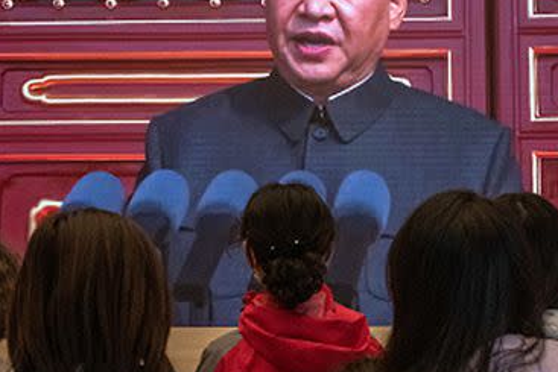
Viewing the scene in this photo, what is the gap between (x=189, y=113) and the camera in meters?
5.95

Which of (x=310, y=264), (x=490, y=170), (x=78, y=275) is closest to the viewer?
(x=78, y=275)

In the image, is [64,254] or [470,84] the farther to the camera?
[470,84]

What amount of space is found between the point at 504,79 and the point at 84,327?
4231 millimetres

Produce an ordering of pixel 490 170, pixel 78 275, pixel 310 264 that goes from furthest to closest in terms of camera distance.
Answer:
pixel 490 170
pixel 310 264
pixel 78 275

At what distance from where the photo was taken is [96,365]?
6.18ft

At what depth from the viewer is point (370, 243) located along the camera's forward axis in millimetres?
5758

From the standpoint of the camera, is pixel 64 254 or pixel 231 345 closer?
pixel 64 254

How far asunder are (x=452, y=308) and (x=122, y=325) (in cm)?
42

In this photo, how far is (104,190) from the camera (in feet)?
19.4

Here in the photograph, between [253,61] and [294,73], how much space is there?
18 cm

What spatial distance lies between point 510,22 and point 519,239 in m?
4.15

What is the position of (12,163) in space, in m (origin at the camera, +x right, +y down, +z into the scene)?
(-1.06, -0.09, 5.95)

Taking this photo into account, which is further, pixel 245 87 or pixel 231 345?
pixel 245 87

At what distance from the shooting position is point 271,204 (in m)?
2.72

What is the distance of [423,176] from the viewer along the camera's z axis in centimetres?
584

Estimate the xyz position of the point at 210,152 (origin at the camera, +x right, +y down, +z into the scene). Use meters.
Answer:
(-0.27, -0.13, 5.87)

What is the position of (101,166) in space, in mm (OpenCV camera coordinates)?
(-712, -79, 5949)

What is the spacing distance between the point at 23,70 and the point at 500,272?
4.37 metres

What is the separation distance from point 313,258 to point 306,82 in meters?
3.24

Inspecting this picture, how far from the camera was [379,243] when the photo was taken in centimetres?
576

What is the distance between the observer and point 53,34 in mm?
6003

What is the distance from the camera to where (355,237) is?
5767 mm
